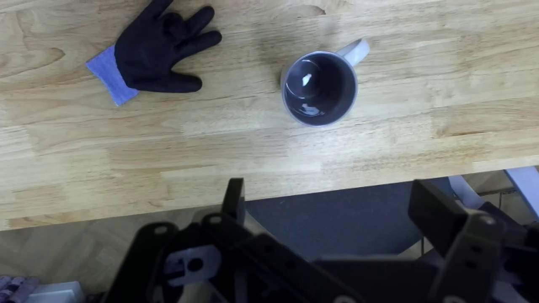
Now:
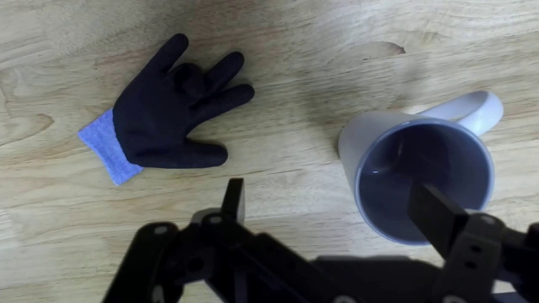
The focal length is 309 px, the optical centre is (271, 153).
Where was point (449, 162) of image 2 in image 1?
[342, 82]
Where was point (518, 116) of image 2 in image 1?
[396, 61]
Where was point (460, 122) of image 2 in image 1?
[344, 56]
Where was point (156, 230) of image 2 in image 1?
on the gripper
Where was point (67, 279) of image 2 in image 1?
[76, 181]
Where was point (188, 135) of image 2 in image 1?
[172, 68]
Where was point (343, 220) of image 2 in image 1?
[283, 133]
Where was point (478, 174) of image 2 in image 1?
[351, 85]
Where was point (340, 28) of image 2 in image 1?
out of view
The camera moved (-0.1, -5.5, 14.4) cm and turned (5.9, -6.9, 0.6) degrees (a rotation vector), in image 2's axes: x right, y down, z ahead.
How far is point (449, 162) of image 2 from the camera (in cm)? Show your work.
In image 1: (342, 82)
Lens distortion: small
With the camera's turn undone = (342, 82) rotated by (-5.9, 6.9, -0.6) degrees = (380, 112)
Shift in x = 380 - 449 = -69 px
Pixels from centre = 380 - 271 = 109 px
Depth = (focal length * move right - pixels from centre * move ahead) / shift = (309 * (-0.1) - 109 * 14.4) / (-69) = (-30.9 - 1569.6) / (-69) = -1600.5 / (-69) = 23.2 cm
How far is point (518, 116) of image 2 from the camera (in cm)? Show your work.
In image 1: (396, 61)
Lens distortion: small
With the camera's turn undone = (396, 61) rotated by (-5.9, 6.9, -0.6) degrees = (437, 89)
Shift in x = 437 - 518 = -81 px
Pixels from centre = 437 - 271 = 166 px
Depth = (focal length * move right - pixels from centre * move ahead) / shift = (309 * (-0.1) - 166 * 14.4) / (-81) = (-30.9 - 2390.4) / (-81) = -2421.3 / (-81) = 29.9 cm
